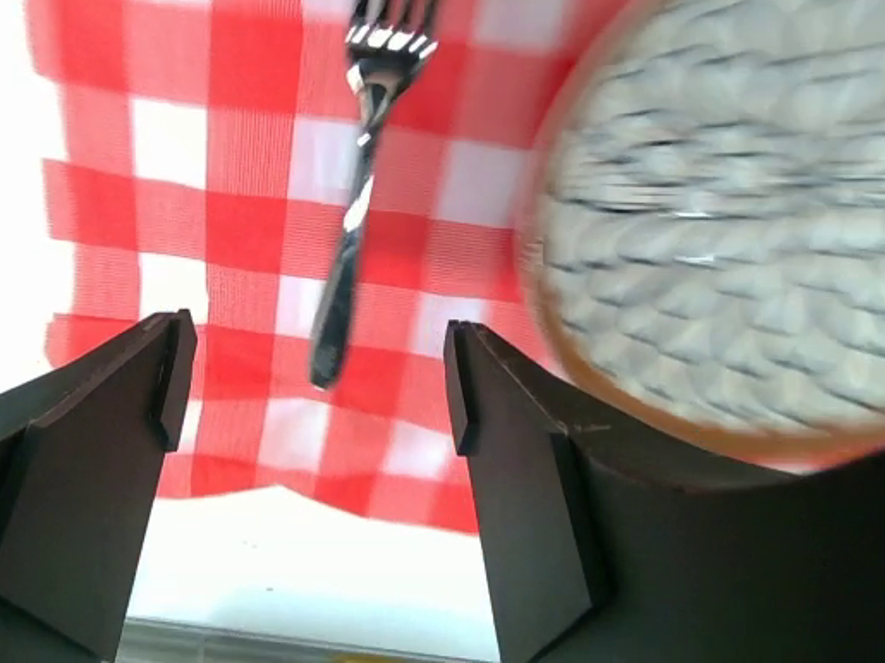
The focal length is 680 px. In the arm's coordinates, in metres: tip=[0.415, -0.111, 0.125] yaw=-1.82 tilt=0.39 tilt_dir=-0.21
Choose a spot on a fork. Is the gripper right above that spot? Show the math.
Fork: pixel (389, 40)
Spot straight below the gripper: (332, 164)
Gap right in the picture ≈ 0.019 m
Gap up in the picture ≈ 0.044 m
Picture right, in the arm's axes = (cos(yaw), sin(yaw)) = (cos(-1.82), sin(-1.82)) = (-0.247, -0.969)
Picture up, in the arm's axes = (-sin(yaw), cos(yaw)) = (0.969, -0.247)
Move = gap right × picture right + gap up × picture up = 0.019 × (-0.247, -0.969) + 0.044 × (0.969, -0.247) = (0.038, -0.029) m
Goal = tip + move = (0.415, -0.111) + (0.038, -0.029) = (0.453, -0.140) m
Distance to move = √(0.038² + (-0.029)²) = 0.048 m
Lined up (within 0.02 m)? 0.048 ≥ 0.02, so no
